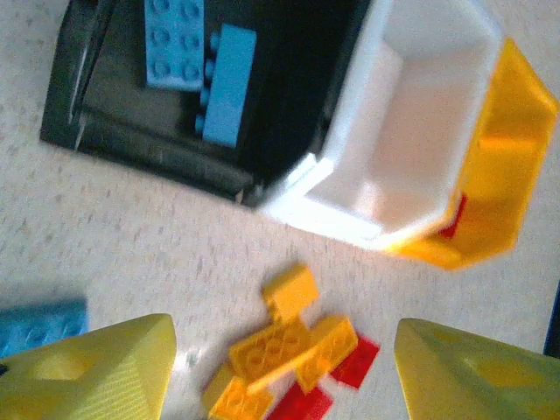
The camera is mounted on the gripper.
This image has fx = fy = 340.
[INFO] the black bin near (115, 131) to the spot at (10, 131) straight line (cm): 6.2
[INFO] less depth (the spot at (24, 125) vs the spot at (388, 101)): spot at (24, 125)
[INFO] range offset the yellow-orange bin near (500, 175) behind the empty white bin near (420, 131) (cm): 6.0
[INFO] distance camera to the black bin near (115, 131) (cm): 15.9
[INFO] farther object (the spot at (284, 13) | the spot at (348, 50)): spot at (284, 13)
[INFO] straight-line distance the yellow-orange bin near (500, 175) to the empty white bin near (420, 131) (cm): 12.3
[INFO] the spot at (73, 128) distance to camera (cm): 15.1
